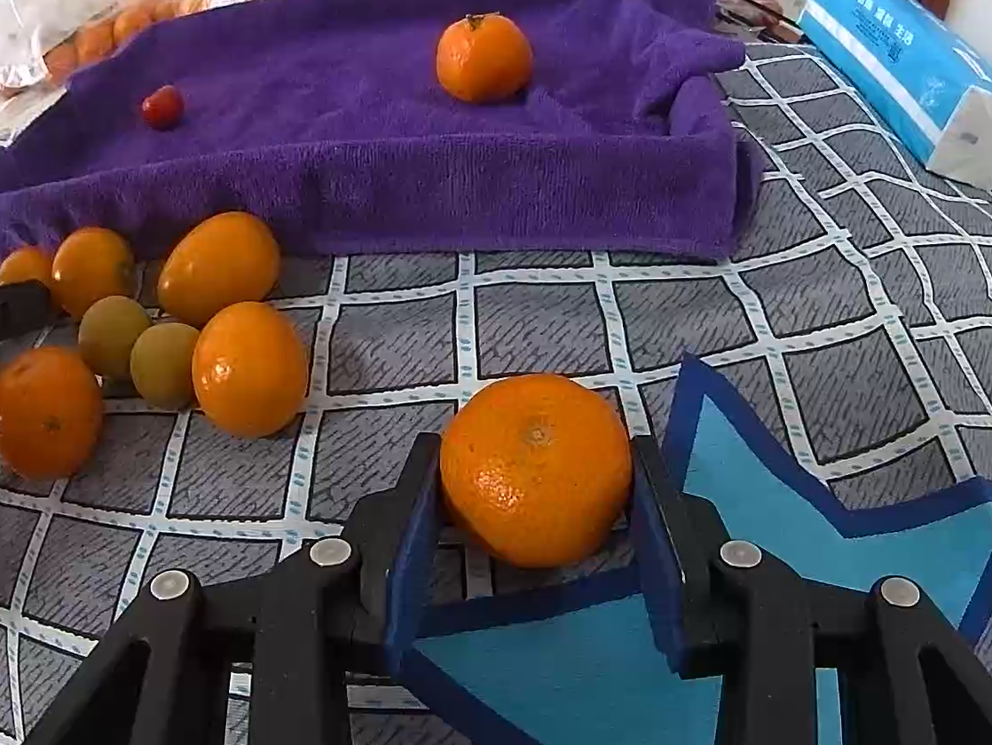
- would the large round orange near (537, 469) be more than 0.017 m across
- yep
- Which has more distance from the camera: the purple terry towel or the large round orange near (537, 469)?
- The purple terry towel, by depth.
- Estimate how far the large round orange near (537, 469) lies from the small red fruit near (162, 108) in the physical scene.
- Around 0.265 m.
